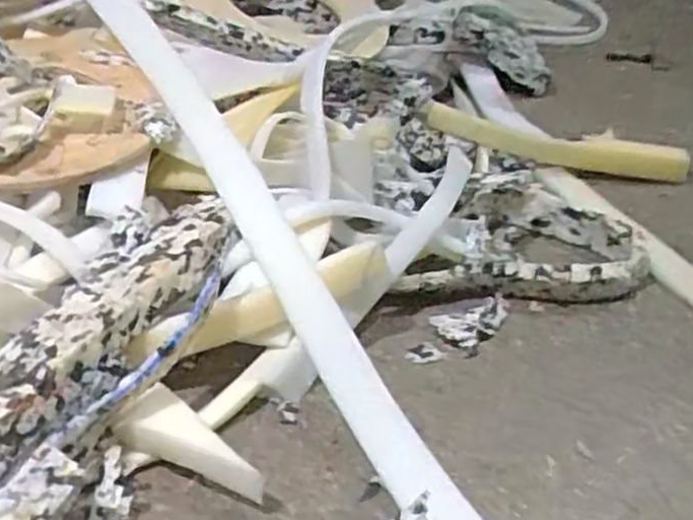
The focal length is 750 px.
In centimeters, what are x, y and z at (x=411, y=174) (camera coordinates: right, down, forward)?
(7.7, -10.2, 89.2)

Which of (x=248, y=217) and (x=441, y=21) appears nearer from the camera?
(x=248, y=217)

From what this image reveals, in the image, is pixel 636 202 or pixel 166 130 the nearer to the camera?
pixel 166 130

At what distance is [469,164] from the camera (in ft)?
3.099

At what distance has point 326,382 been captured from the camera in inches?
25.25

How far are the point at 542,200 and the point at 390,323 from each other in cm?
24.2

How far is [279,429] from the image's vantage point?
2.060 feet

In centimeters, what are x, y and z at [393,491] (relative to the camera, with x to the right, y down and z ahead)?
(3.5, 17.4, 56.5)

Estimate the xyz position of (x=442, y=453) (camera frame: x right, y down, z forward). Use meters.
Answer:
(0.078, 0.156, 0.605)

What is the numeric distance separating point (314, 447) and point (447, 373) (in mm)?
145

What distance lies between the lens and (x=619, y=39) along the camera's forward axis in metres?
1.308

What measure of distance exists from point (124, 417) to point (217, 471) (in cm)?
9.0

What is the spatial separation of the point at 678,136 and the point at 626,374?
0.519 metres

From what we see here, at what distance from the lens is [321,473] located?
0.588 m

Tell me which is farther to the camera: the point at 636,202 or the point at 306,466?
the point at 636,202

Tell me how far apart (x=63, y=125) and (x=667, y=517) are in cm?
65.8

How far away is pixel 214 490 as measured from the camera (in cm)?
57.3

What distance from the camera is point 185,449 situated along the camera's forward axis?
57.2cm

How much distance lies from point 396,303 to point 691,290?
0.294 m

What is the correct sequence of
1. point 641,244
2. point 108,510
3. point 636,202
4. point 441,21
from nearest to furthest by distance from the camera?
point 108,510
point 641,244
point 636,202
point 441,21

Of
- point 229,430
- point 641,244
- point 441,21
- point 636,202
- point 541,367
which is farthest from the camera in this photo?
point 441,21

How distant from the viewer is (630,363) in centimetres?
67.2

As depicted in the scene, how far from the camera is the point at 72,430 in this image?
1.815 feet
